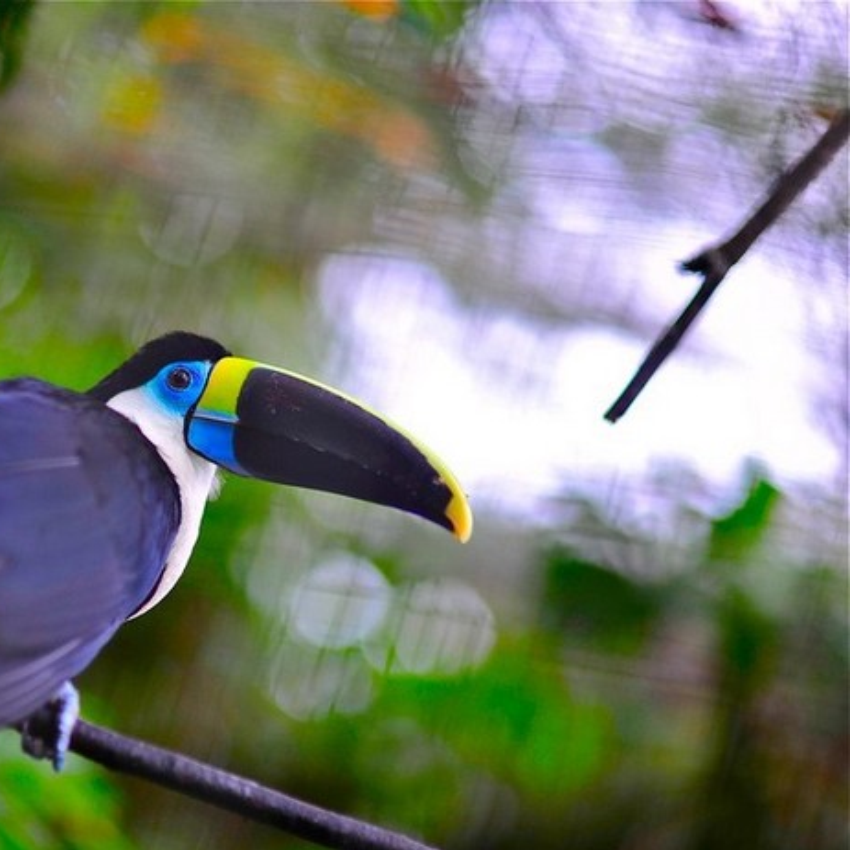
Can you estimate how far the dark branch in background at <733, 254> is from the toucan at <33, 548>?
0.374 m.
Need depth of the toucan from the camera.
1.104 m.
